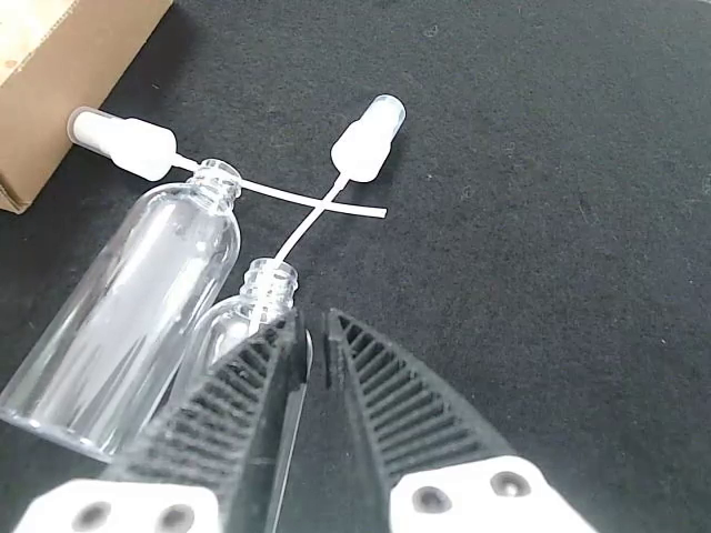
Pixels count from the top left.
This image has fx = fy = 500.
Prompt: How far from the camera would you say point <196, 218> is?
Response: 18.3 centimetres

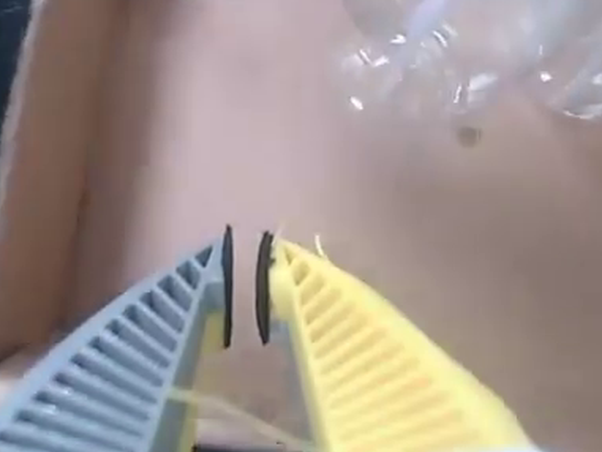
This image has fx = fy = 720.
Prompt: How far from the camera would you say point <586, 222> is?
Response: 19.2 centimetres

